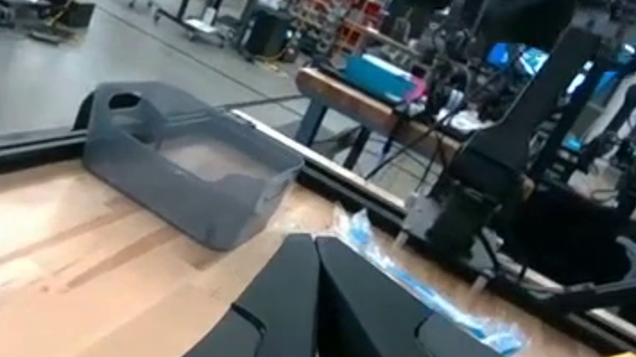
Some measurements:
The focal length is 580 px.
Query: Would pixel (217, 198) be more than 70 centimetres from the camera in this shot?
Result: nope
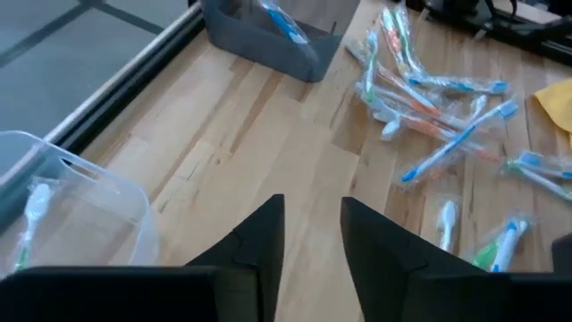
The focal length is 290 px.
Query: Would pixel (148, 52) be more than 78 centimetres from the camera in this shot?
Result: nope
